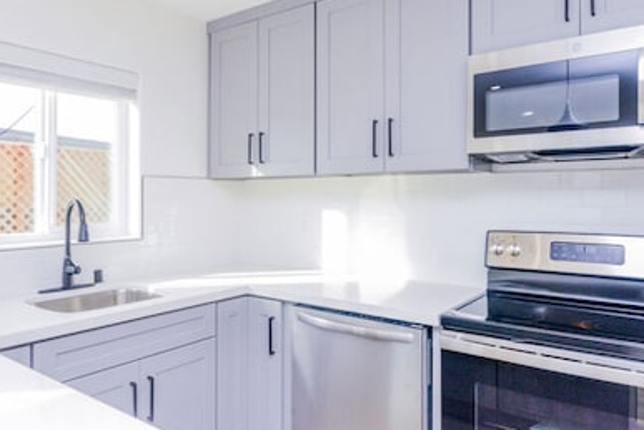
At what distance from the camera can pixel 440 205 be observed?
257 cm

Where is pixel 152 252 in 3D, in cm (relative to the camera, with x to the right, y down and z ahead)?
(-91, 20, 273)

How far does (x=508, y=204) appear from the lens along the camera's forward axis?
2.39m

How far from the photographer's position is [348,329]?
6.90ft

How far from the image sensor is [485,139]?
2080mm

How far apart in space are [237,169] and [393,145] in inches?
38.0

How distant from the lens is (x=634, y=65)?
1.80m

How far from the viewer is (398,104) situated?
2.33 m

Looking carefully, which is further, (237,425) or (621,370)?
(237,425)

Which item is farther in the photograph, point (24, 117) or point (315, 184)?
point (315, 184)

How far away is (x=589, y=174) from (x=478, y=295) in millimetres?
656

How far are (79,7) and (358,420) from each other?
7.17ft

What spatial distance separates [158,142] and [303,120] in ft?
2.63

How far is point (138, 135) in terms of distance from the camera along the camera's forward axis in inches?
104

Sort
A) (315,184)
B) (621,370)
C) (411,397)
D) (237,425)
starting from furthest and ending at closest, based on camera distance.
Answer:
(315,184) → (237,425) → (411,397) → (621,370)

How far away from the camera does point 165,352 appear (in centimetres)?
207

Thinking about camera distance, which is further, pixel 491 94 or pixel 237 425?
pixel 237 425

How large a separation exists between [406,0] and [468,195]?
911 mm

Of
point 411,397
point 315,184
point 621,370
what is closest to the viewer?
point 621,370

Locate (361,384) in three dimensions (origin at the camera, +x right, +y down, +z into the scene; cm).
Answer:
(14, 64, 210)

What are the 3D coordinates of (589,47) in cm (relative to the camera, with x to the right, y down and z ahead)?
(90, -57, 188)

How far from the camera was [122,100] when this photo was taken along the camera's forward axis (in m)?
2.61

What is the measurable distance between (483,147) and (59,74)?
1869mm
